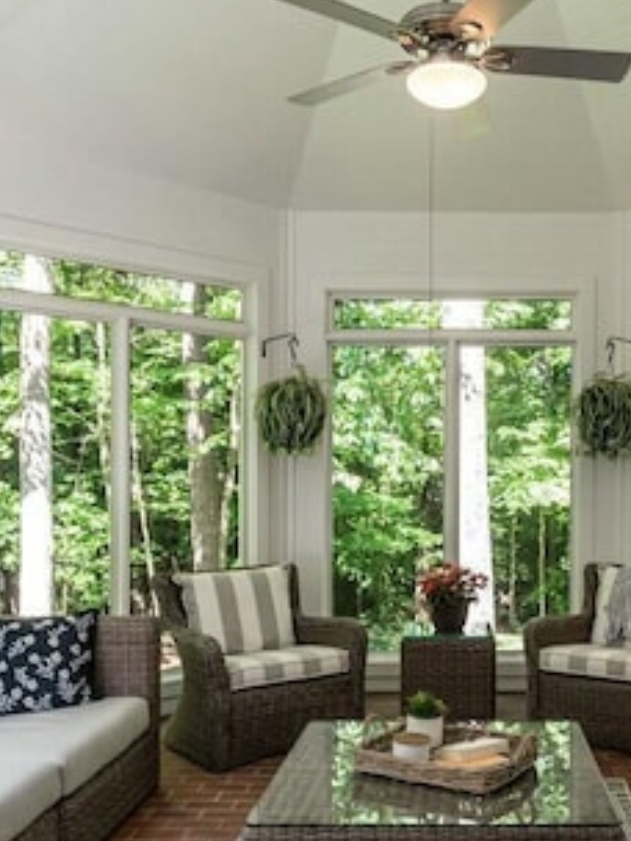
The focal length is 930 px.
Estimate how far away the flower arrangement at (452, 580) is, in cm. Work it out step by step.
Opposite edges: (417, 579), (488, 582)
Real size ≈ 37.9 cm
Size in the image = sqrt((488 - 417)^2 + (582 - 579)^2) = 71 px
Distance from the camera = focal length * real size / size in the image = 930 * 37.9 / 71 = 496.4 cm
